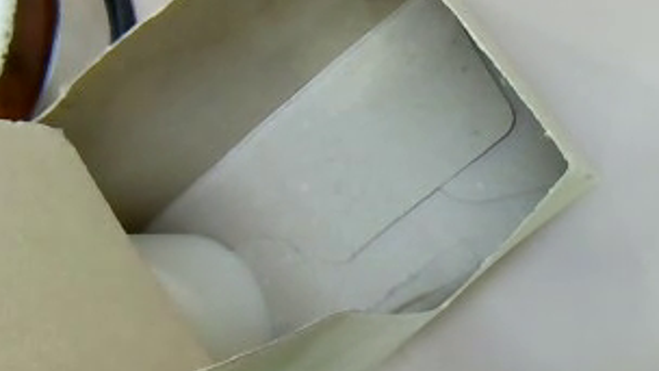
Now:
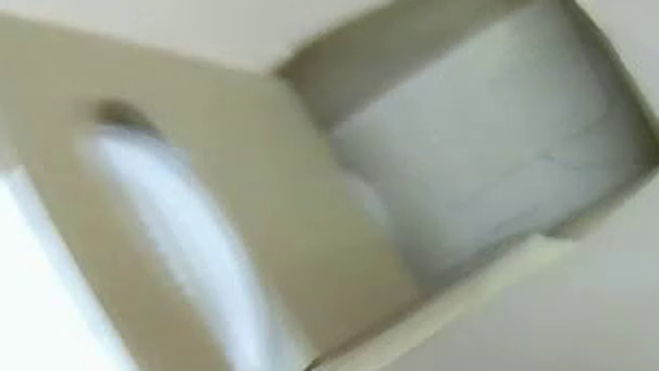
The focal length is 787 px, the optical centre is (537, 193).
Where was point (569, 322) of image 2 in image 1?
out of view
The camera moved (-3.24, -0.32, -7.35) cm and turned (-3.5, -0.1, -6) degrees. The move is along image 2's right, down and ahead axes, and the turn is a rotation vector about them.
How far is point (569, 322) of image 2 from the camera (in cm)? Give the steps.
Match in image 1: out of view, so can't triangulate
Estimated depth ≈ 32.1 cm
